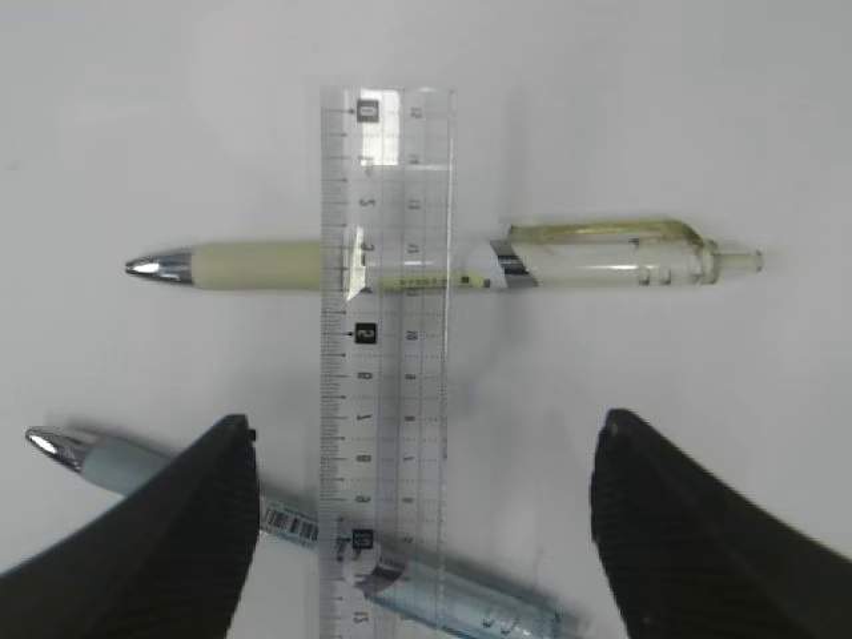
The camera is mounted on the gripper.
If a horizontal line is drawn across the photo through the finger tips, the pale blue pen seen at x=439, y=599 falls below it.
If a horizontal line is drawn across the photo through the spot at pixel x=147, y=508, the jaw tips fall above it.
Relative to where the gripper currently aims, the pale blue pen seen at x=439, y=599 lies 4 mm to the right and 64 mm down.
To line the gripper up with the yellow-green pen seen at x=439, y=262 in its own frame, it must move 17 mm up.
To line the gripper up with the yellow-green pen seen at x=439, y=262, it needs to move 5 mm to the right.
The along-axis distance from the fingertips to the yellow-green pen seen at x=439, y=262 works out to 41 mm.
